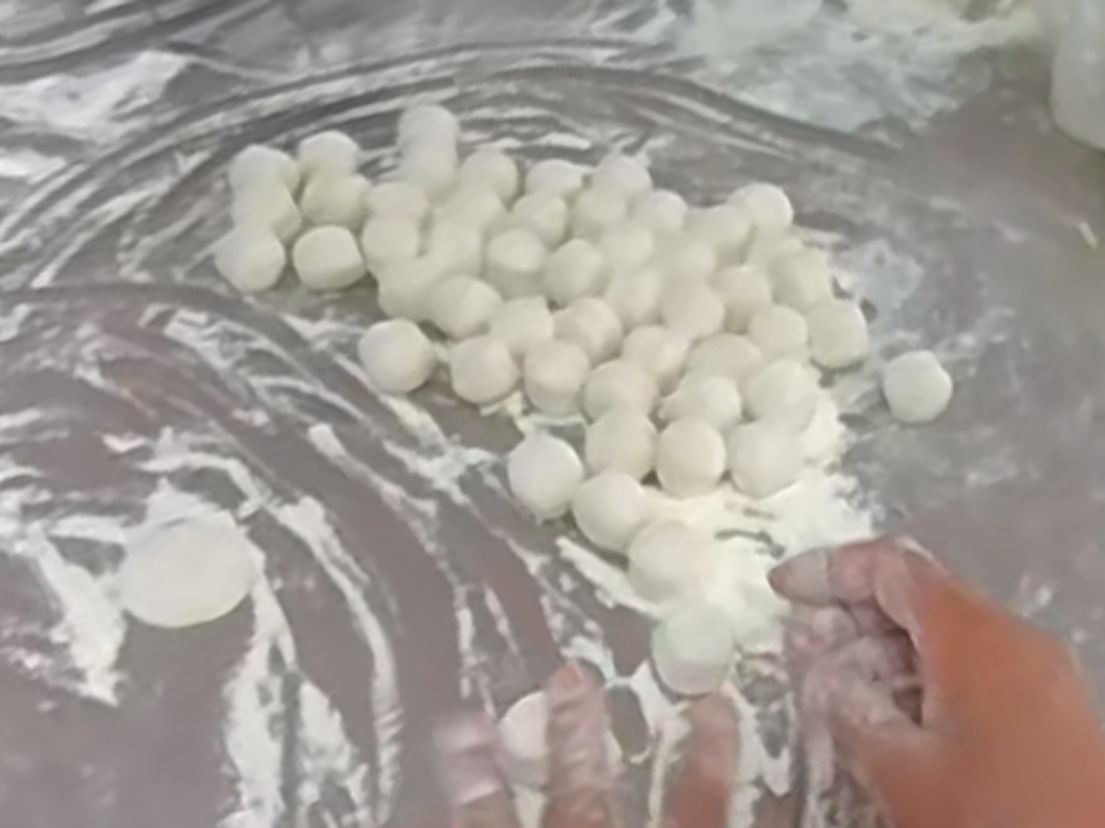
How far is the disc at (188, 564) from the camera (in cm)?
48.3
